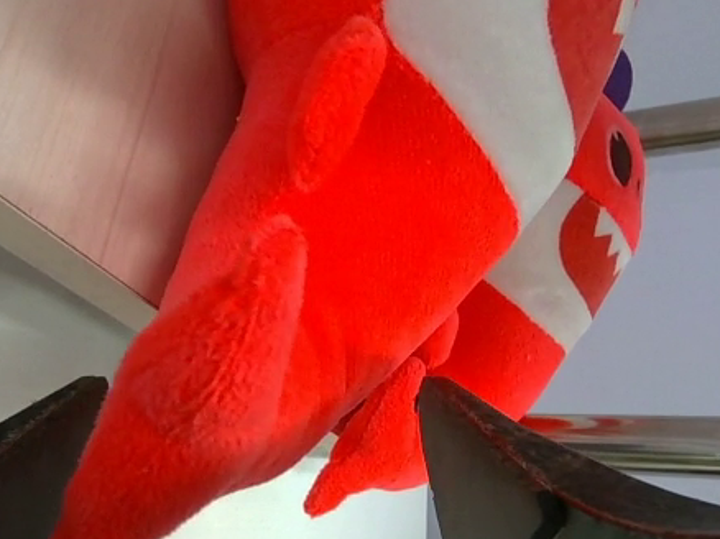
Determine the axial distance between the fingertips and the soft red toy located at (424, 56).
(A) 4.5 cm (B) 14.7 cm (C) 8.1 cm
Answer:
A
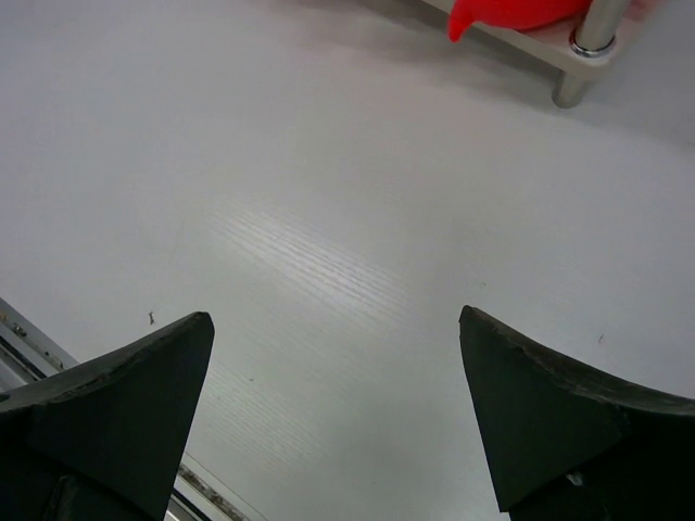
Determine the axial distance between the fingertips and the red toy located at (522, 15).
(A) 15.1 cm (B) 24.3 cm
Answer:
B
